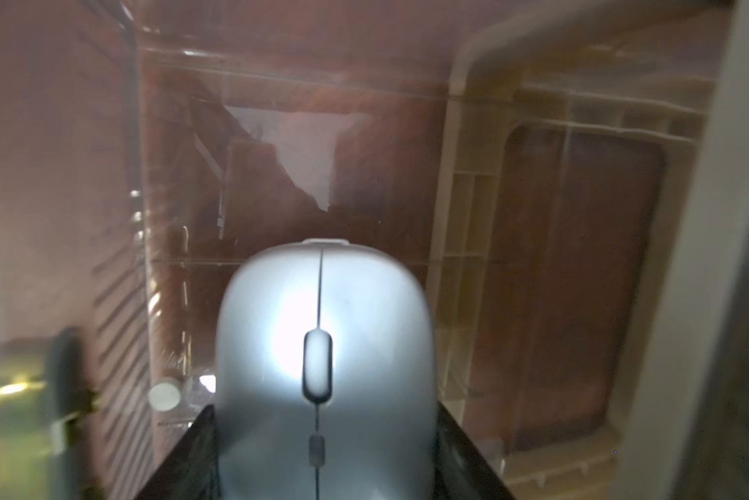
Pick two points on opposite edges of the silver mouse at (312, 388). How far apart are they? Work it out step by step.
Real size: about 5.4 cm
Endpoints: (217, 388), (435, 388)
Size in pixels = 435 - 217 = 218 px
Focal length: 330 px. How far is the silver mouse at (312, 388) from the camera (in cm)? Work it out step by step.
Distance = focal length * real size / size in pixels = 330 * 5.4 / 218 = 8.2 cm
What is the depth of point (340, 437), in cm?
7.7
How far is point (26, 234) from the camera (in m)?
0.097
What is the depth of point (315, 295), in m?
0.079
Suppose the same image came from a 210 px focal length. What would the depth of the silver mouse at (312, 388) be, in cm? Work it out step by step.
Distance = focal length * real size / size in pixels = 210 * 5.4 / 218 = 5.2 cm
